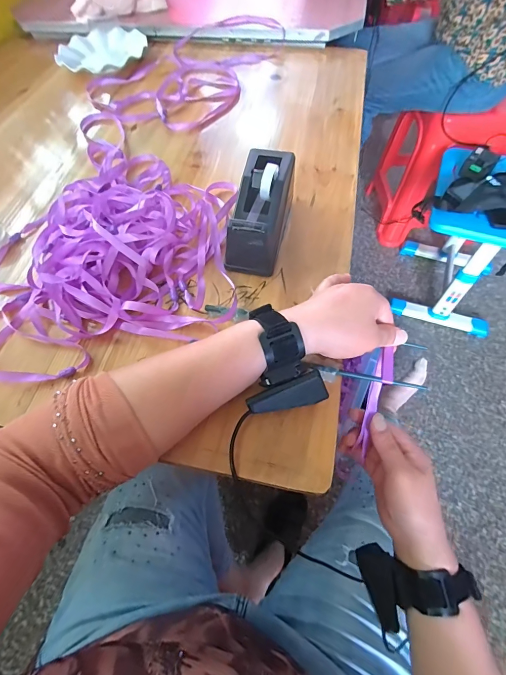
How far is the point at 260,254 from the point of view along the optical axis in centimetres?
37.0

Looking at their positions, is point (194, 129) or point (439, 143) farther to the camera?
point (439, 143)

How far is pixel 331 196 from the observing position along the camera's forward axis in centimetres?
47.5

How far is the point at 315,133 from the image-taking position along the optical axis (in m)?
0.550

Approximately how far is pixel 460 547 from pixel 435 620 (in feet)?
2.346

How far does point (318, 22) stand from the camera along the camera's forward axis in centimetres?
88.1

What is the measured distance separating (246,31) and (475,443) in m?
1.199

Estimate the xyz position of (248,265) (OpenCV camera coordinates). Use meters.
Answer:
(-0.005, -0.081, 0.380)

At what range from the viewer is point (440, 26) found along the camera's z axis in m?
0.919

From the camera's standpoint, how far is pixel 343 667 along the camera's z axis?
15.89 inches

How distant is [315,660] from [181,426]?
1.129 ft

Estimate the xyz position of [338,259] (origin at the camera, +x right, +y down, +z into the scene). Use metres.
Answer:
(0.106, -0.098, 0.416)

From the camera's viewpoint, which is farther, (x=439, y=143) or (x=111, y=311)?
(x=439, y=143)

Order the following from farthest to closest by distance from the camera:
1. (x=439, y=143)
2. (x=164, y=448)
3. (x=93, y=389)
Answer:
(x=439, y=143), (x=164, y=448), (x=93, y=389)

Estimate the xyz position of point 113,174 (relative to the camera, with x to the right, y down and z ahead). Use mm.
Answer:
(-205, -238, 489)

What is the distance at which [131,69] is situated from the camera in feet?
2.234

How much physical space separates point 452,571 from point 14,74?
111.2 cm

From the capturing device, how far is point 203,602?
41.3cm

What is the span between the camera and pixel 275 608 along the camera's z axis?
454mm

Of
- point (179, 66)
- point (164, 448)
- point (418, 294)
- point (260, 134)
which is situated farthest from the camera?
point (418, 294)

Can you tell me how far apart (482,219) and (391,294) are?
0.424m

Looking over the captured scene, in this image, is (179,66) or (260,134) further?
(179,66)

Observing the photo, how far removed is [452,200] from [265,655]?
1.002m
